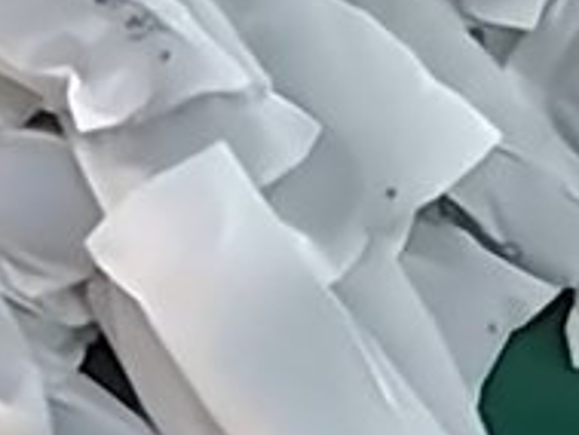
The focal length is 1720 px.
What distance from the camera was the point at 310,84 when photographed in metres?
0.464

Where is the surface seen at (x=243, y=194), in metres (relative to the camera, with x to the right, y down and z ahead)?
(-0.012, -0.006, 0.436)

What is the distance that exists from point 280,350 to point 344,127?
6.9 cm

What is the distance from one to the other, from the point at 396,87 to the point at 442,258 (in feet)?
0.167

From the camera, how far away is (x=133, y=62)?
425 millimetres

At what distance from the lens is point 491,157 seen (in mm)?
465

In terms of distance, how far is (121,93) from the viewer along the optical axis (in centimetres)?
42.2

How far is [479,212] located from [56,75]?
0.125m

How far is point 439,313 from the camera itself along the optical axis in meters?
0.468

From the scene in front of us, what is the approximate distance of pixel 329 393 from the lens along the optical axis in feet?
1.398

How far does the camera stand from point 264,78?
46.3 cm

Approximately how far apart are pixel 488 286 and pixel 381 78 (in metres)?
0.066

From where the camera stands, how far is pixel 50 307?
47.4 centimetres

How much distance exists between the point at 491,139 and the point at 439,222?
3.2 cm

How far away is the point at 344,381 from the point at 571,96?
122 millimetres

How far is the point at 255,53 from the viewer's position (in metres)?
0.464

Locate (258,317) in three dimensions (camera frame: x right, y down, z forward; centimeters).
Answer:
(-0.8, 2.5, 42.6)

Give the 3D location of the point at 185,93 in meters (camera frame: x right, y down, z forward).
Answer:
(-0.027, -0.032, 0.443)
